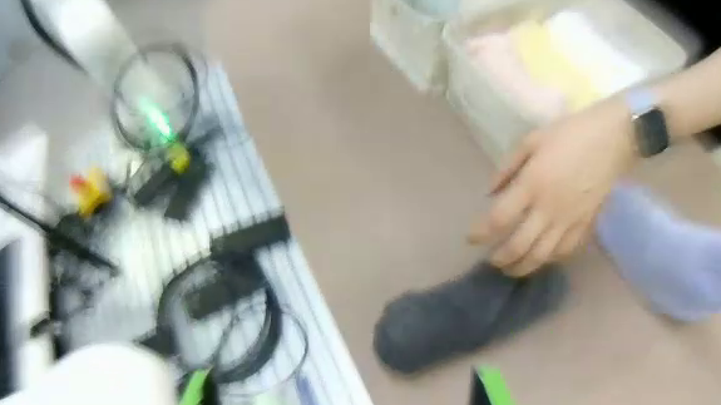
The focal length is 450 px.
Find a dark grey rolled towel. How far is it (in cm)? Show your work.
Position in the image: (470, 314)
Edges: (456, 277), (483, 346)
Size in the image = sqrt((483 - 456)**2 + (346 - 277)**2) = 74 px
Real size ~ 7.7 cm
Depth = focal length * real size / size in the image = 450 * 7.7 / 74 = 46.8 cm
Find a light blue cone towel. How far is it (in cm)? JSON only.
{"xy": [676, 266], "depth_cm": 36.7}
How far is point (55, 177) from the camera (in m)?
1.00
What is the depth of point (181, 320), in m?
0.74
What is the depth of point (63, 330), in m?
0.75
